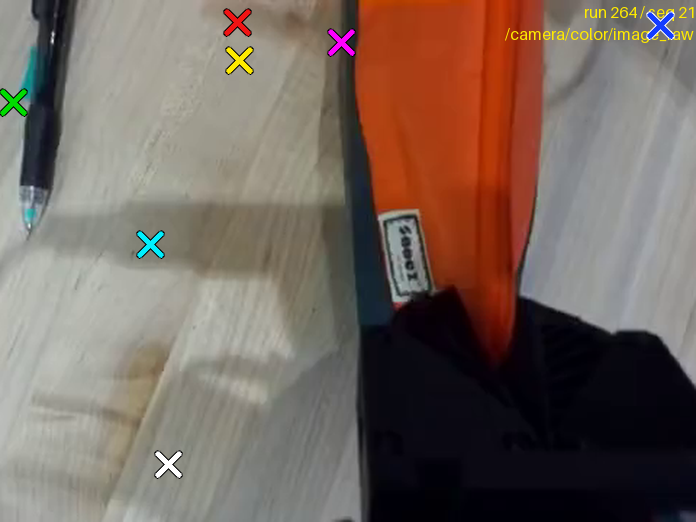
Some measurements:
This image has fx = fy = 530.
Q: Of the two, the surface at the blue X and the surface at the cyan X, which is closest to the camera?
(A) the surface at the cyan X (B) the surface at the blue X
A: (A)
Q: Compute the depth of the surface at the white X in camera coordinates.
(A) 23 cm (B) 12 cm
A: (A)
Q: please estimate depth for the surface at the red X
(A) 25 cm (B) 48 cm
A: (A)
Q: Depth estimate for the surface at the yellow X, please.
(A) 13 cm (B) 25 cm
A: (B)
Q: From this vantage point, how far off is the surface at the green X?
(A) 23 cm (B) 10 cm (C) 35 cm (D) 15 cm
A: (A)
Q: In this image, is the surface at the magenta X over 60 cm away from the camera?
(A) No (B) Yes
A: (A)
